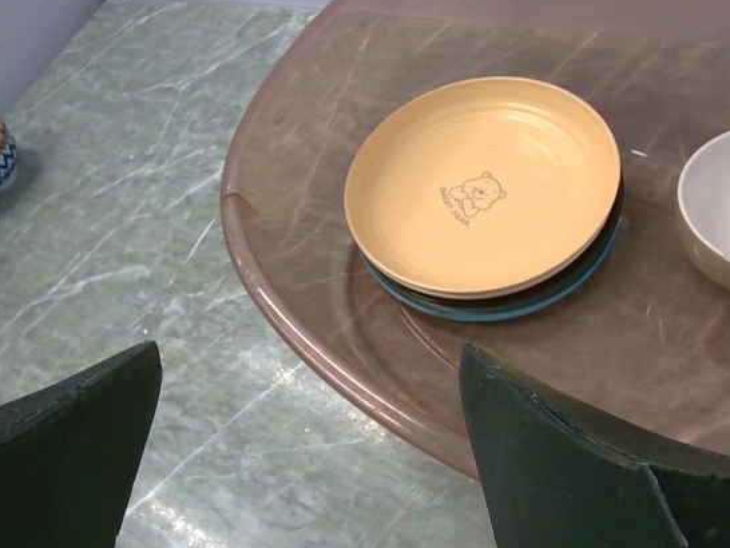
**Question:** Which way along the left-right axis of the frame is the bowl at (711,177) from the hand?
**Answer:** right

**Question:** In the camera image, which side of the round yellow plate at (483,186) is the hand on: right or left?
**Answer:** left

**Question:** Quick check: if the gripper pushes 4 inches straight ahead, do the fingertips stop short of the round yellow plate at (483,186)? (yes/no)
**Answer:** Yes

